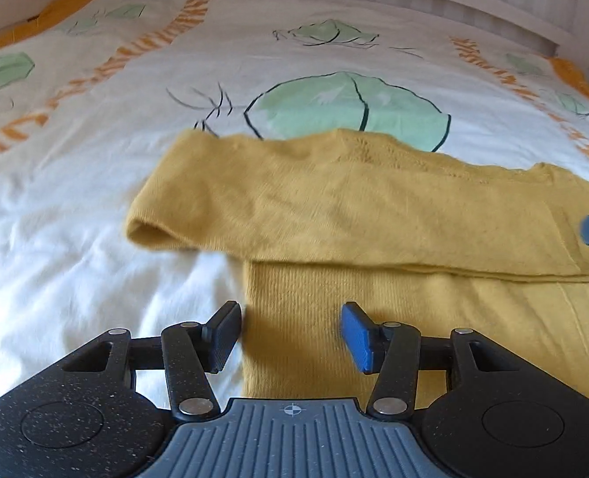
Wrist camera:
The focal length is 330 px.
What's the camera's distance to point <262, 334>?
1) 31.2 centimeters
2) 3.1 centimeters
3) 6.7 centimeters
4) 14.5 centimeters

4

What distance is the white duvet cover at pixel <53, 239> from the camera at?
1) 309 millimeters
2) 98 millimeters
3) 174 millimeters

3

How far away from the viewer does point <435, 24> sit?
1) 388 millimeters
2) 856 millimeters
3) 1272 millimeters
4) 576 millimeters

2

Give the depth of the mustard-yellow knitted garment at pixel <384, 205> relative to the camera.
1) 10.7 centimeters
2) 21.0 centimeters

2

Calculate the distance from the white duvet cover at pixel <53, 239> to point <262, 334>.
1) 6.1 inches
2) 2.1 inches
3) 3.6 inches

1

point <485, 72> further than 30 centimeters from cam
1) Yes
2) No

1

